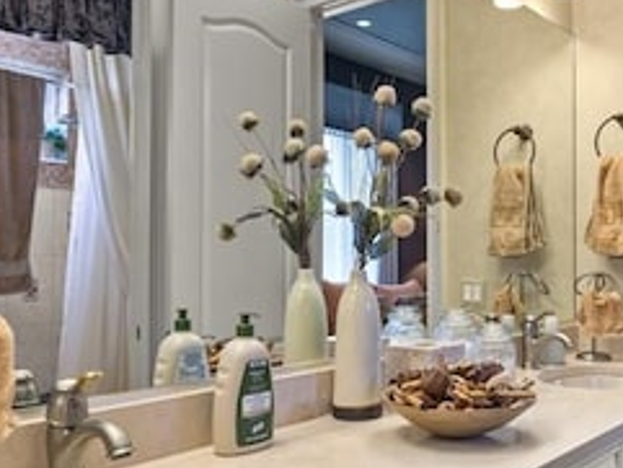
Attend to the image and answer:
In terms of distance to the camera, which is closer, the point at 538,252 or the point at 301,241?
the point at 301,241

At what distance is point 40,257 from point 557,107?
1.93 metres

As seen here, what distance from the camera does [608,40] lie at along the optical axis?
2.45 metres

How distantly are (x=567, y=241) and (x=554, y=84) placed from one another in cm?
60

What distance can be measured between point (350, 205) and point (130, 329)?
553mm

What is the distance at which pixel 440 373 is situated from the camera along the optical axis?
1.42m

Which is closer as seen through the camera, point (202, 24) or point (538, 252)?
point (202, 24)

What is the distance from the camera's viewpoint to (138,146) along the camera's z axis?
4.58 feet

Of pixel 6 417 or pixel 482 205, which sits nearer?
pixel 6 417

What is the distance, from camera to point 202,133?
4.88 ft

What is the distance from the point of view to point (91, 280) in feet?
4.35

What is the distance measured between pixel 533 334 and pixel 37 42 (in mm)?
1711

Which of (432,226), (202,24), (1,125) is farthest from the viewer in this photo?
(432,226)

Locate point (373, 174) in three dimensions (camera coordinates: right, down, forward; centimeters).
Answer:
(16, -15, 174)

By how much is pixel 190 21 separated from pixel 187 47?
0.18 ft

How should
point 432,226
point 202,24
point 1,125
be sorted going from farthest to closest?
point 432,226
point 202,24
point 1,125

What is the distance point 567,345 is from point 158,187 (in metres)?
1.47

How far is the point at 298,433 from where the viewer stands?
145 centimetres

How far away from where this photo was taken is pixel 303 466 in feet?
3.96

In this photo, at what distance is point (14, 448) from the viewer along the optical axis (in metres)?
1.13

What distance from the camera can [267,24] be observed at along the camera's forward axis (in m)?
1.63

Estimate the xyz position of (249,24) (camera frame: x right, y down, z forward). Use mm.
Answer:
(-117, -455, 1603)

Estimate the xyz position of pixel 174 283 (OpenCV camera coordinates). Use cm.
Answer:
(-25, 10, 144)
